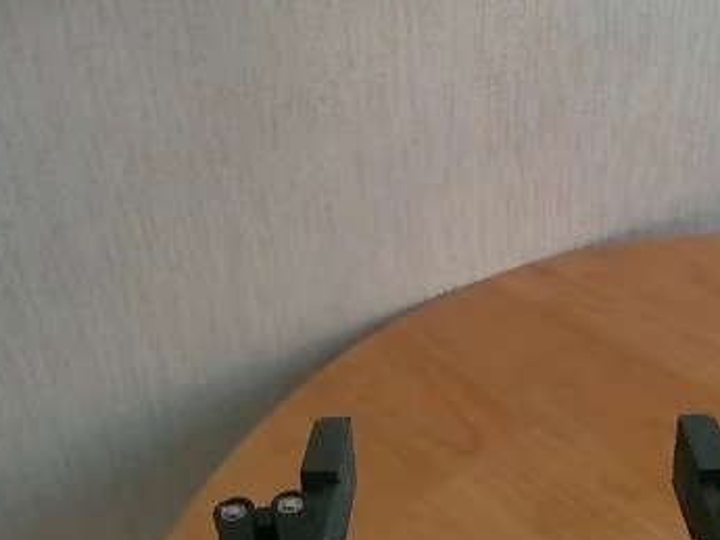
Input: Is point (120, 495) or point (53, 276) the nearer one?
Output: That's point (53, 276).
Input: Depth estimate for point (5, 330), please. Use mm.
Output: I'd say 410 millimeters.
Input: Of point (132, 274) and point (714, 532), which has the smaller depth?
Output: Pretty sure it's point (714, 532).
